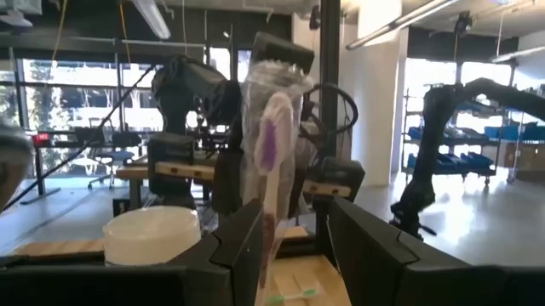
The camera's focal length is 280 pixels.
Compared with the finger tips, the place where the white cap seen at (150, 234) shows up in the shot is lower.
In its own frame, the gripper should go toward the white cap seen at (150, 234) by 142 millimeters to the left and 123 millimeters down.
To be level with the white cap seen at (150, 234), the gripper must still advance 149 millimeters.
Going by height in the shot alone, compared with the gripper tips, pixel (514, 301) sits lower.
